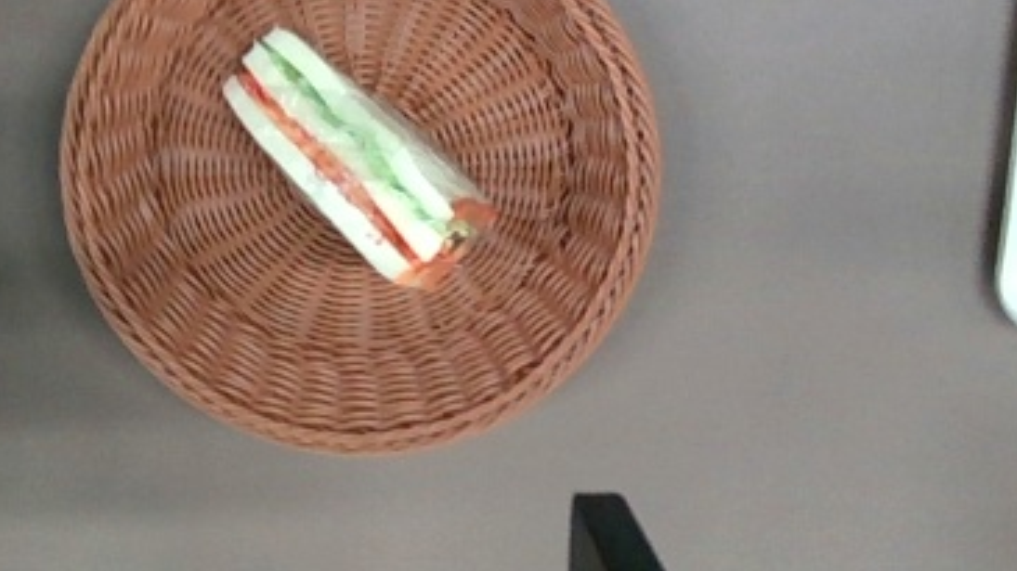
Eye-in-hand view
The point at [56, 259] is 0.0 centimetres above the tabletop.
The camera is 56.9 centimetres above the tabletop.
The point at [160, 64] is 2.0 centimetres above the tabletop.
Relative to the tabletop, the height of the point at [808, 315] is 0.0 centimetres.
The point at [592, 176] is 3.3 centimetres above the tabletop.
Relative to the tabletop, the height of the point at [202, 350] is 3.7 centimetres.
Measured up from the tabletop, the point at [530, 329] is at 3.3 centimetres.
